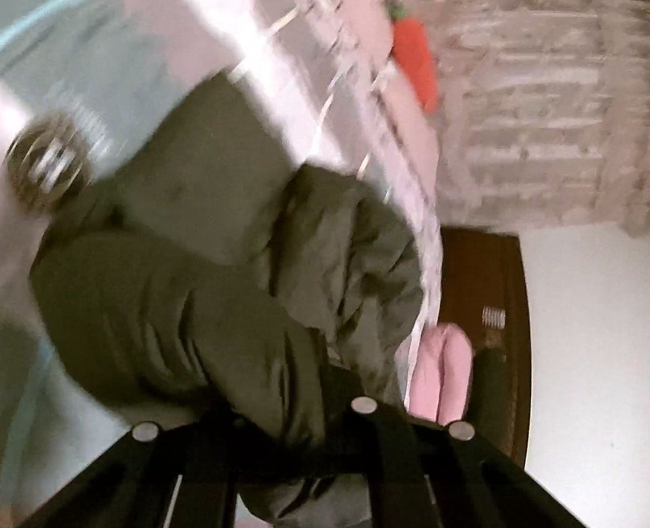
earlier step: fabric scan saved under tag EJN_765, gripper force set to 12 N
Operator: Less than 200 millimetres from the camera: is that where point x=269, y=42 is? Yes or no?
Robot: no
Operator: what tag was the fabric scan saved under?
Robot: EJN_765
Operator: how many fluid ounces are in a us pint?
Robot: there are 16 us fluid ounces in a us pint.
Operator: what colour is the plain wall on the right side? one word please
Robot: white
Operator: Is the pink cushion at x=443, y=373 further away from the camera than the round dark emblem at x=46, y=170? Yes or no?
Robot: yes
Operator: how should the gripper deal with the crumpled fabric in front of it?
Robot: pinch a thick fold firmly and lift it slowly so it doesn't slip or snag.
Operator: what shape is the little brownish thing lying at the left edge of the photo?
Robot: roughly round
